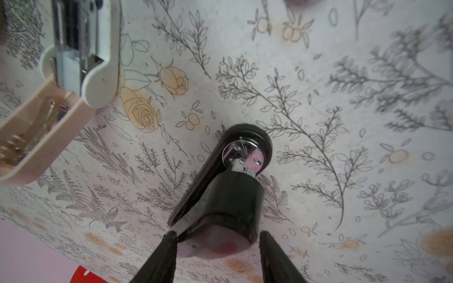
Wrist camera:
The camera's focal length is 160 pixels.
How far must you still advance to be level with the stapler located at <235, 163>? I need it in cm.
2.9 cm
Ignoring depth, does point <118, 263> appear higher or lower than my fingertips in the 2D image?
lower
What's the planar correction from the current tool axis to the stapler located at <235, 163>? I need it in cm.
right by 1.1 cm, then up by 3.1 cm
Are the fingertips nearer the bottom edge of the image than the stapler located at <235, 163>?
yes
